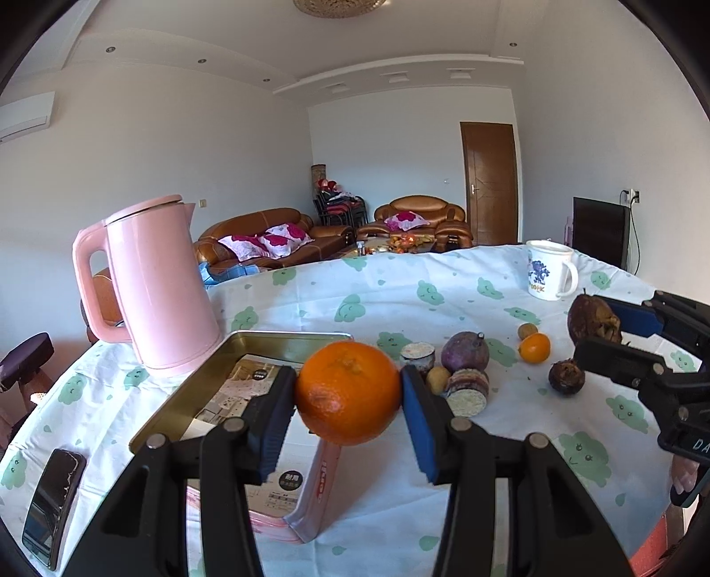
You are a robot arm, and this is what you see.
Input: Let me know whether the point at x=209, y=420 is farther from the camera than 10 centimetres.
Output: yes
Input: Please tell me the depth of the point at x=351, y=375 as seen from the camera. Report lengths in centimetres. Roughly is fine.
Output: Approximately 10 centimetres.
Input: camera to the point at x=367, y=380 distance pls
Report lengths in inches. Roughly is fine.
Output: I'd say 4 inches.
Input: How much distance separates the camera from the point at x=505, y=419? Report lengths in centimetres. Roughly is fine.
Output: It's roughly 20 centimetres from the lens.
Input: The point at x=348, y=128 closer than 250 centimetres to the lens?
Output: no
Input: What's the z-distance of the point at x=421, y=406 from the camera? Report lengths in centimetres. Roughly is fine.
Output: Its depth is about 9 centimetres.
